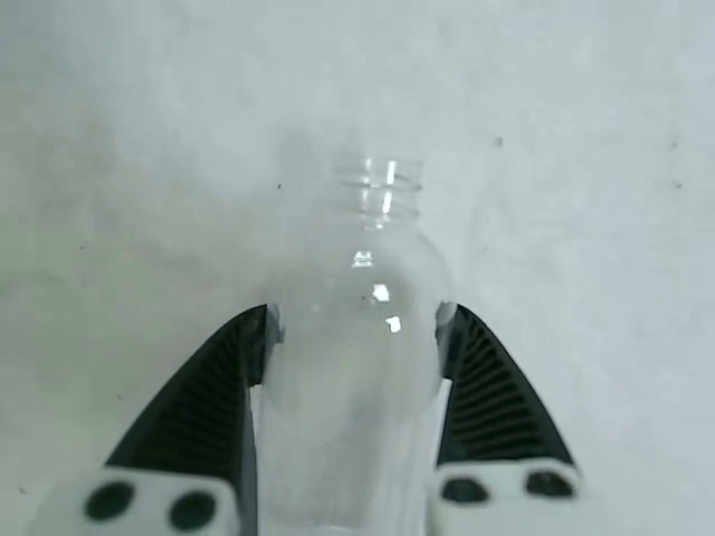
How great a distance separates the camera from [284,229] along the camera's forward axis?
0.132 metres

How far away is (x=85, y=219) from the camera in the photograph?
0.130 meters

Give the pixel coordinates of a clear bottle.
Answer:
(355,324)

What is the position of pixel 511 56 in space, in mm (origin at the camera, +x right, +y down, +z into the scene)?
(40, -51, 126)

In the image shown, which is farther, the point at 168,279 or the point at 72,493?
the point at 168,279

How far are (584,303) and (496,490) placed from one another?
8.0 centimetres

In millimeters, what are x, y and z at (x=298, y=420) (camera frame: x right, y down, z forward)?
(-14, 41, 135)

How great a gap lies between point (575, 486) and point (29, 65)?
0.146 m

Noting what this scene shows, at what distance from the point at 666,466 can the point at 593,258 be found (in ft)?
0.227

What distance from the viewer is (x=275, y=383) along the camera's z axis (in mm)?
133

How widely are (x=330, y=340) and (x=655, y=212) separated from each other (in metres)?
0.092

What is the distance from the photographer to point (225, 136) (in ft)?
0.417

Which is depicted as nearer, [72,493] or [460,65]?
[72,493]

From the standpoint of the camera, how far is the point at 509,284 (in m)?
0.138

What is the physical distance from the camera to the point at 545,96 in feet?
0.421

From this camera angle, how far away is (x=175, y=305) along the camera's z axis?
136 mm

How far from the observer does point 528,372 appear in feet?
0.470
